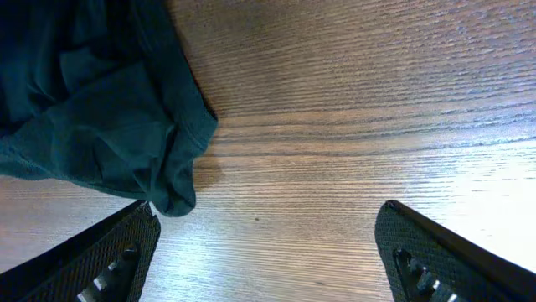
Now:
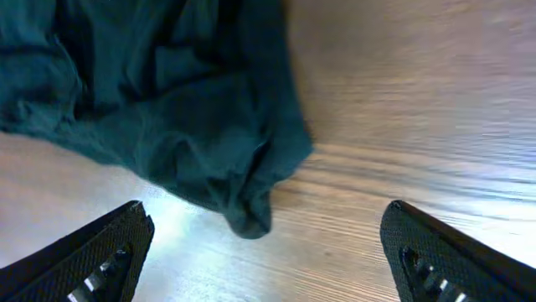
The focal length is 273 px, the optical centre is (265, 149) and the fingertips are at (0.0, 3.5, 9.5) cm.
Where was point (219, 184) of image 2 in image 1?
[143, 173]
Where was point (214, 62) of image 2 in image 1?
[114, 59]
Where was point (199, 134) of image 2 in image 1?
[110, 126]
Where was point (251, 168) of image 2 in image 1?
[166, 150]
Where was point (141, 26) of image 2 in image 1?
[39, 35]
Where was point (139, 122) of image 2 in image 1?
[51, 125]
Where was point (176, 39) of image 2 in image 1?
[76, 41]
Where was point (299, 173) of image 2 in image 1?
[214, 148]
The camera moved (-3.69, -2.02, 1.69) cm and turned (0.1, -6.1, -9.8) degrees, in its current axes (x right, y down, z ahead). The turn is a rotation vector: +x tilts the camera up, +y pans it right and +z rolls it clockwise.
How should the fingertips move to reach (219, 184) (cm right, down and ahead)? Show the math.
Same point in image 1: (143, 173)
Lens distortion: small
With the camera's turn undone = (143, 173) rotated by (-0.1, 6.1, 9.8) degrees = (174, 155)
Shift in x = 174 - 219 = -45 px
Pixels from centre = 174 - 265 = -91 px
Depth = (focal length × move right - pixels from centre × move ahead) / shift = (273 × (-3.69) - (-91) × 1.69) / (-45) = (-1007.37 - (-153.79)) / (-45) = -853.58 / (-45) = 19.0 cm
Right of the camera = (x - centre x) × depth / focal length = (219 - 265) × 19.0 / 273 = -3.2 cm
Down from the camera = (y - centre y) × depth / focal length = (184 - 149) × 19.0 / 273 = 2.4 cm
Offset = (right, down, depth) - fingertips = (-3.2, 2.4, 19.0) - (0.0, 3.5, 9.5) = (-3.2, -1.1, 9.5) cm
Between the fingers? no
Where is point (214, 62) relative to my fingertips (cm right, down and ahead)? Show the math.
Same point in image 1: (114, 59)
Lens distortion: small
With the camera's turn undone = (114, 59) rotated by (-0.1, 6.1, 9.8) degrees = (166, 43)
Shift in x = 166 - 214 = -48 px
Pixels from centre = 166 - 265 = -99 px
Depth = (focal length × move right - pixels from centre × move ahead) / shift = (273 × (-3.69) - (-99) × 1.69) / (-48) = (-1007.37 - (-167.31)) / (-48) = -840.06 / (-48) = 17.5 cm
Right of the camera = (x - centre x) × depth / focal length = (214 - 265) × 17.5 / 273 = -3.3 cm
Down from the camera = (y - centre y) × depth / focal length = (62 - 149) × 17.5 / 273 = -5.6 cm
Offset = (right, down, depth) - fingertips = (-3.3, -5.6, 17.5) - (0.0, 3.5, 9.5) = (-3.3, -9.1, 8.0) cm
Between the fingers? no
